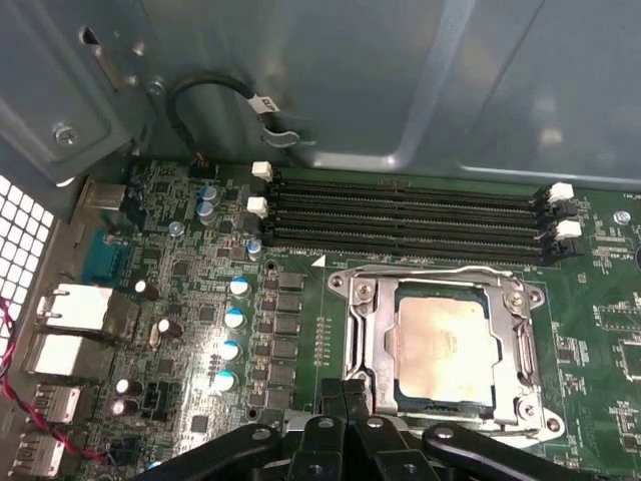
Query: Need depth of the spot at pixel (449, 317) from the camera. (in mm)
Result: That's 175 millimeters.
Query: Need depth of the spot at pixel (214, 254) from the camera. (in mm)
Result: That's 193 millimeters.
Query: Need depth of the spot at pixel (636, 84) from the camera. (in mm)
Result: That's 150 millimeters.
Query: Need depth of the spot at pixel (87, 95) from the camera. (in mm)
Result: That's 136 millimeters.
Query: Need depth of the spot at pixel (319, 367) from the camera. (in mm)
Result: That's 173 millimeters.
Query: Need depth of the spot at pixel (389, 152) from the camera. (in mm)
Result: That's 205 millimeters.
